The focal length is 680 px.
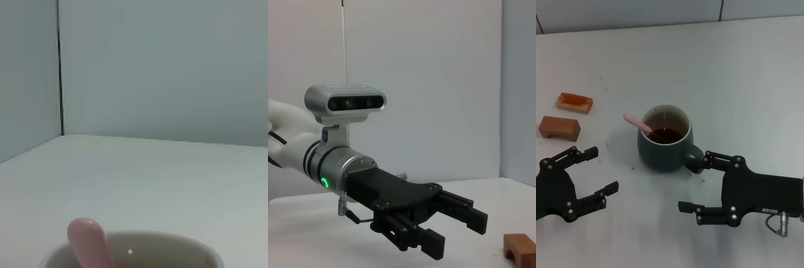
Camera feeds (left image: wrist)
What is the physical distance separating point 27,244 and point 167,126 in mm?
372

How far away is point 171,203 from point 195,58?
265 mm

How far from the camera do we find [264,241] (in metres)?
0.546

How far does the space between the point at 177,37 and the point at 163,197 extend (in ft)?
0.868

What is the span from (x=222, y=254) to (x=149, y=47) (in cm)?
39.3

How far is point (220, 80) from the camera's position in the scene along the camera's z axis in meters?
0.848

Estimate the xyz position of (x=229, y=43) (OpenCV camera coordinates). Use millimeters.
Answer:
(116, -110, 833)

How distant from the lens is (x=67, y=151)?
83.5 cm

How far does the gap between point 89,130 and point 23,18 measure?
0.620 ft

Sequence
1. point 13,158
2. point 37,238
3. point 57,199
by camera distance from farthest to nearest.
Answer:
point 13,158 > point 57,199 > point 37,238

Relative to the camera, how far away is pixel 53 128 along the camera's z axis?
0.890 meters

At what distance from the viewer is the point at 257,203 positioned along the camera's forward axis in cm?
63.3

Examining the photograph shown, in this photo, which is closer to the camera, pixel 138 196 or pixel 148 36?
pixel 138 196

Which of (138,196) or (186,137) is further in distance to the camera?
(186,137)

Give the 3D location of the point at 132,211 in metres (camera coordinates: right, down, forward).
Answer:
(-0.001, 0.070, 0.618)

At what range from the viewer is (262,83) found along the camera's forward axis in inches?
32.97

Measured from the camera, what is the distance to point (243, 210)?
0.616m

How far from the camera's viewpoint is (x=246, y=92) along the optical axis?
845mm

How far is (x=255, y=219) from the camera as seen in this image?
594mm

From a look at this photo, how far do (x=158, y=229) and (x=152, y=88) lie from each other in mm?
329

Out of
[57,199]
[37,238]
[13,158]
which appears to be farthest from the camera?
[13,158]

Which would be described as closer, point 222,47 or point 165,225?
point 165,225

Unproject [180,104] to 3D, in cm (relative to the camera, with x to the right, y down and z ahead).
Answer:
(5.9, -3.8, 86.9)
